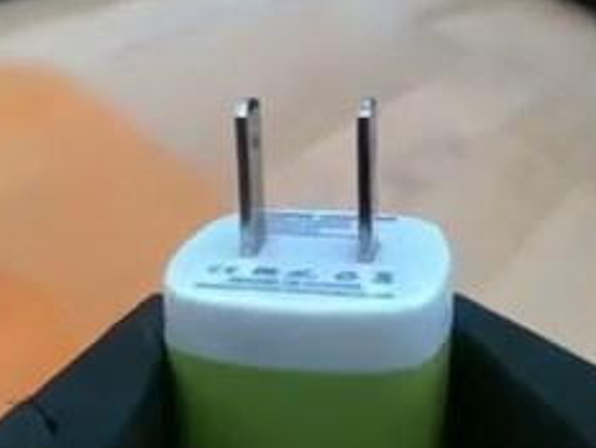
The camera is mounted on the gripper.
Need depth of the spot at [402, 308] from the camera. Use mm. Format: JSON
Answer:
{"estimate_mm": 83}
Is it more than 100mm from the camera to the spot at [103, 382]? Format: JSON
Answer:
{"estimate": false}
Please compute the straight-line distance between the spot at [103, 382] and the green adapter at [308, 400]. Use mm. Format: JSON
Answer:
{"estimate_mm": 21}
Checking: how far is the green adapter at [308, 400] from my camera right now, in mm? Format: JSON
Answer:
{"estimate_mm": 85}
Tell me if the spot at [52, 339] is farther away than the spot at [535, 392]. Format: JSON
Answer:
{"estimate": true}
